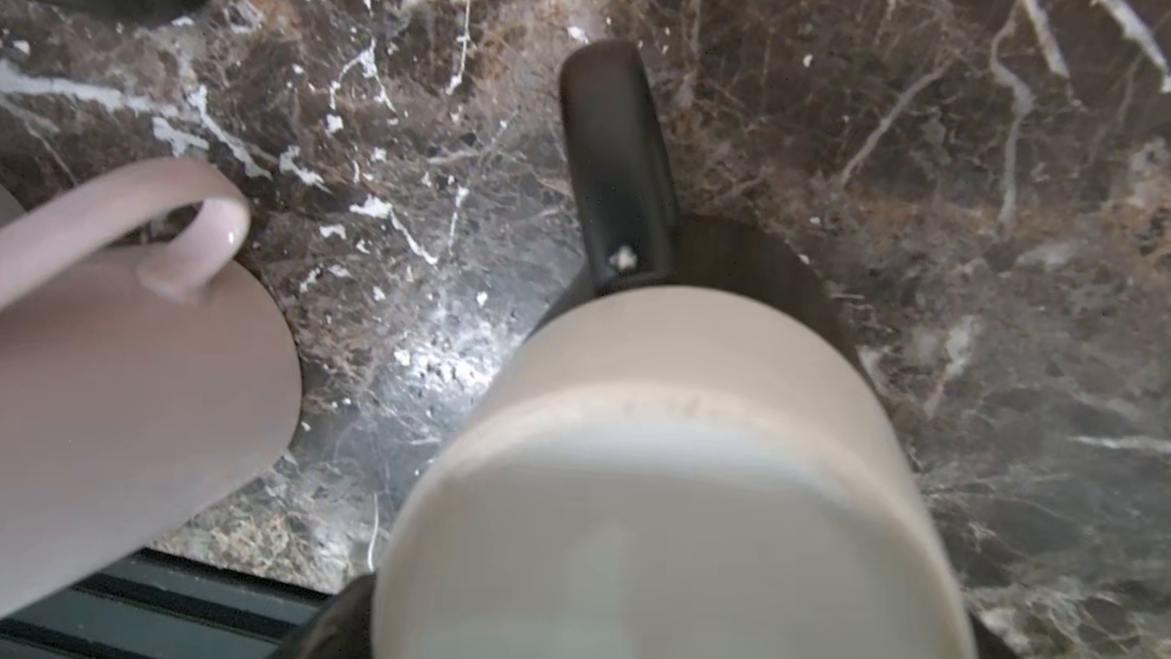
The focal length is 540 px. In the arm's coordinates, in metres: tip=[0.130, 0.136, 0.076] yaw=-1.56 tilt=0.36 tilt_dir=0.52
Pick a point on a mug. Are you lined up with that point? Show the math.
Mug: at (84, 382)
Spot straight below the gripper: (676, 433)
Gap right in the image ~ -0.128 m
Gap up in the image ~ 0.027 m
Image right, in the arm's axes = (cos(yaw), sin(yaw)) = (cos(-1.56), sin(-1.56)) = (0.011, -1.000)
Image up, in the arm's axes = (-sin(yaw), cos(yaw)) = (1.000, 0.011)
Move = gap right * image right + gap up * image up = -0.128 * (0.011, -1.000) + 0.027 * (1.000, 0.011) = (0.026, 0.128) m
Target = tip + move = (0.130, 0.136) + (0.026, 0.128) = (0.156, 0.264) m
Distance to move = sqrt(0.026**2 + 0.128**2) = 0.131 m
Lined up (within 0.02 m)? 0.131 >= 0.02, so no
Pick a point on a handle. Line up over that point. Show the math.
Handle: at (62, 233)
Spot straight below the gripper: (676, 433)
Gap right in the image ~ -0.125 m
Gap up in the image ~ 0.058 m
Image right, in the arm's axes = (cos(yaw), sin(yaw)) = (cos(-1.56), sin(-1.56)) = (0.011, -1.000)
Image up, in the arm's axes = (-sin(yaw), cos(yaw)) = (1.000, 0.011)
Move = gap right * image right + gap up * image up = -0.125 * (0.011, -1.000) + 0.058 * (1.000, 0.011) = (0.057, 0.126) m
Target = tip + move = (0.130, 0.136) + (0.057, 0.126) = (0.187, 0.262) m
Distance to move = sqrt(0.057**2 + 0.126**2) = 0.138 m
Lined up already (within 0.02 m)? 0.138 >= 0.02, so no
